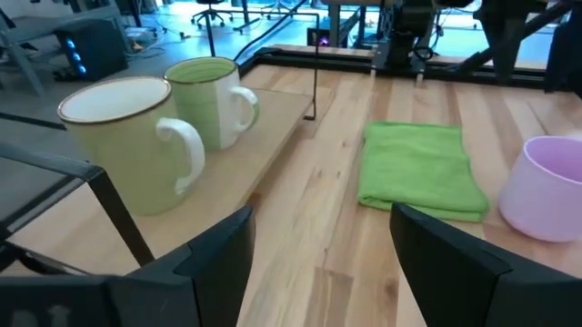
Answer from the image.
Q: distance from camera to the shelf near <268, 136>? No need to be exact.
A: 0.43 metres
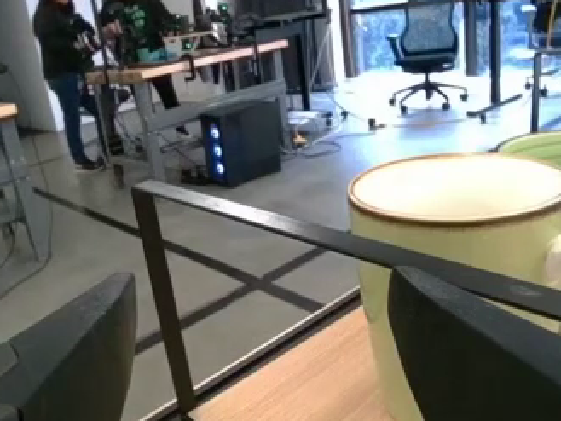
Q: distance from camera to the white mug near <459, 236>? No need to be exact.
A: 0.23 metres
